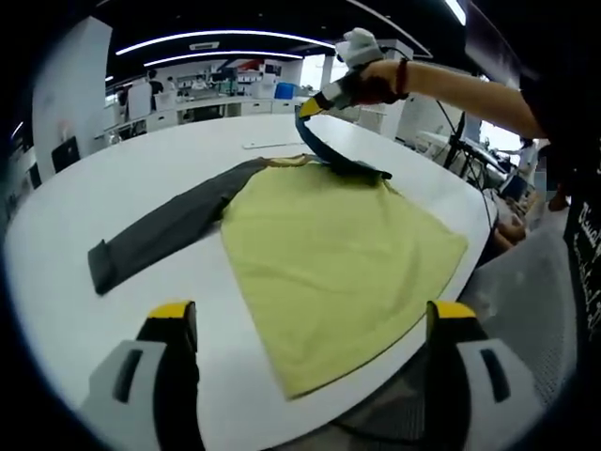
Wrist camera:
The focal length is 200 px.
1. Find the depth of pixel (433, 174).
57.5cm
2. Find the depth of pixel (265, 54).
433.2cm
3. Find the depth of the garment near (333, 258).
23.9cm
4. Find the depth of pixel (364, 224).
30.2cm
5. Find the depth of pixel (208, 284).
18.9cm
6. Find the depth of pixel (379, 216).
32.3cm
